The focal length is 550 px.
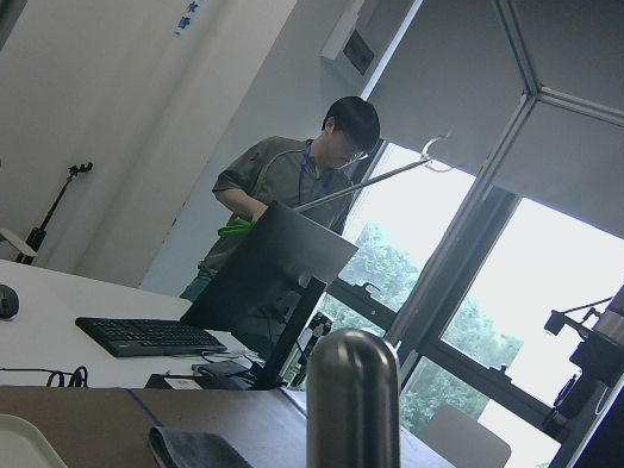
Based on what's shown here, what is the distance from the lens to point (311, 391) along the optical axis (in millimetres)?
125

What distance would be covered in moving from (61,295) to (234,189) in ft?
2.189

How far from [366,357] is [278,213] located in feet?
3.280

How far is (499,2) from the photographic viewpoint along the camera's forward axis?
1102 millimetres

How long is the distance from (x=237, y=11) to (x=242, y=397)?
194.5 centimetres

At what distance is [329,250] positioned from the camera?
1.320m

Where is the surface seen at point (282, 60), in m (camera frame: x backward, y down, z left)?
(-2.429, -0.753, 0.126)

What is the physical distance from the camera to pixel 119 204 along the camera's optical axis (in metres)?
2.513

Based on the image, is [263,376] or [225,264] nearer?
[225,264]

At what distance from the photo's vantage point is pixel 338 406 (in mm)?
118

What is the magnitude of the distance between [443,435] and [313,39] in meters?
1.818

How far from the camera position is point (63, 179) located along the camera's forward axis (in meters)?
2.561

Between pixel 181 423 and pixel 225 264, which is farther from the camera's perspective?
pixel 225 264

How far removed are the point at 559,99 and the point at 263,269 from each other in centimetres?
85.5

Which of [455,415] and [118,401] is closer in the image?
[118,401]

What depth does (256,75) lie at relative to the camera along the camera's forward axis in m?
2.343

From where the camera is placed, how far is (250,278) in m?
1.162

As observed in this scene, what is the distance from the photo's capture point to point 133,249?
241.3 cm

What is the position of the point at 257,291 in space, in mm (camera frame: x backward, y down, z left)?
(-1206, 125, 118)

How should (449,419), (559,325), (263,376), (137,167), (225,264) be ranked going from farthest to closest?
(137,167) > (449,419) > (263,376) > (225,264) > (559,325)

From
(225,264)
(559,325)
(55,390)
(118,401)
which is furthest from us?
(225,264)

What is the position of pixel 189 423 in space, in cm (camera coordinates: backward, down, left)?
(-81.6, 28.2, 18.1)

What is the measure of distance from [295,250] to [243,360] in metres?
0.432
